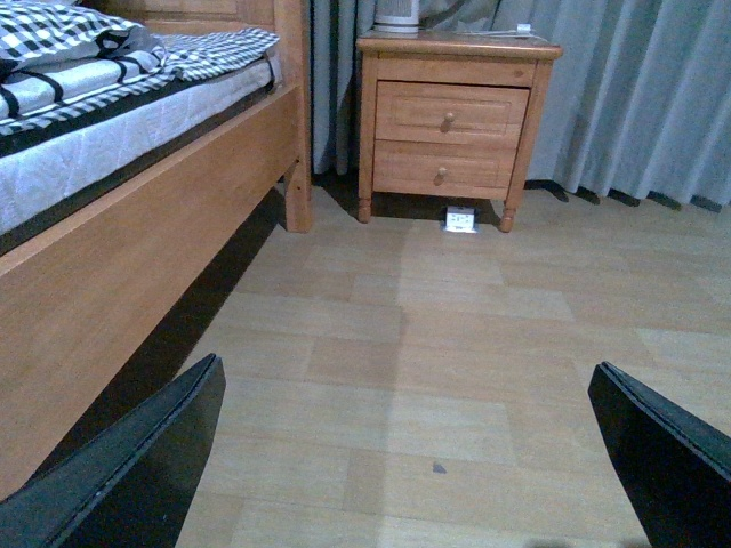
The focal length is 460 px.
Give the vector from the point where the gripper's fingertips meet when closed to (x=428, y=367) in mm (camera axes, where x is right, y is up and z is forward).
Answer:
(108, -137, 736)

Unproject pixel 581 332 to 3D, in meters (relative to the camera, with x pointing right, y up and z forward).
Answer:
(0.448, -0.108, 0.938)

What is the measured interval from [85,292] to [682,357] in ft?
3.277

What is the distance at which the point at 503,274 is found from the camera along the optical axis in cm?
111.9

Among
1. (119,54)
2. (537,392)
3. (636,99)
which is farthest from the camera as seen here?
(636,99)

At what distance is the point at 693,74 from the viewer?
1.329 metres

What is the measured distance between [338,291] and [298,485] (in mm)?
489

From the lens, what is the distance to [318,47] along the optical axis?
1385mm

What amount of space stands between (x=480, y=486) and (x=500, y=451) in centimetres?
7.3

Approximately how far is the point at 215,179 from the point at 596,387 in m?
0.683

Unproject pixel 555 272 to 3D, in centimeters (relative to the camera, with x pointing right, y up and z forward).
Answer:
(47.8, 2.1, 113.9)

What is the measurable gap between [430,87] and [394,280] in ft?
1.633

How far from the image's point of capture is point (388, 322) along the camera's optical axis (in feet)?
3.110

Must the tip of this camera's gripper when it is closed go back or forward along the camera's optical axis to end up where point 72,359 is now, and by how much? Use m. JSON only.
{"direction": "forward", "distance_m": 0.310}

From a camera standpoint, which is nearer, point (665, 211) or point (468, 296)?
point (468, 296)

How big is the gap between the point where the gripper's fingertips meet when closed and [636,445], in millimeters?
46

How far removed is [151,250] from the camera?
0.525 metres

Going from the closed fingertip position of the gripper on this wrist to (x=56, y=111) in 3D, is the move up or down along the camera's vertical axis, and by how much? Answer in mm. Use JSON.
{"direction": "up", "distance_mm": 171}

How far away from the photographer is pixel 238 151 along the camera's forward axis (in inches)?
30.72

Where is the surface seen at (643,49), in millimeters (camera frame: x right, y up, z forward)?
(807, 670, 1308)

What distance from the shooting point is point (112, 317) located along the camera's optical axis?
464mm

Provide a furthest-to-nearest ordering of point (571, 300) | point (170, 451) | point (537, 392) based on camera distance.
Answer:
point (571, 300) → point (537, 392) → point (170, 451)

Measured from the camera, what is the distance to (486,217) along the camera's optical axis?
4.641 ft

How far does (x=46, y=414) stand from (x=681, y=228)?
1.630 metres

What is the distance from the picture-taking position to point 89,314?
429 millimetres

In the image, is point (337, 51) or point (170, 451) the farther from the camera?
point (337, 51)
